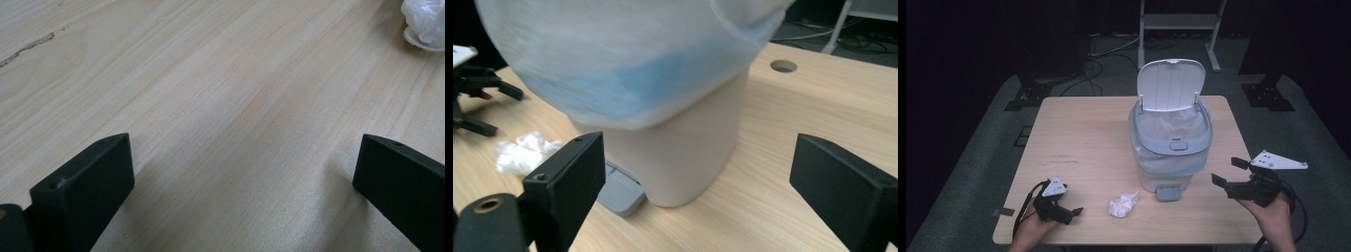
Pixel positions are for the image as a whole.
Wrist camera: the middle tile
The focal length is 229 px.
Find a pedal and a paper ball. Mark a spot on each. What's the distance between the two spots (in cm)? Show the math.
Pedal: at (617, 191), depth ≈ 24.4 cm
Paper ball: at (524, 150), depth ≈ 28.7 cm
Offset in the image plane ≈ 13.5 cm
Depth offset = 28.7 − 24.4 = 4.3 cm
Straight-line distance = √(offset in the image plane² + depth offset²) = √(13.5² + 4.3²) = 14.2 cm
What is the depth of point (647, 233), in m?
0.24
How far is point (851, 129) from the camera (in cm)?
31.5
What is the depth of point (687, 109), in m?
0.17
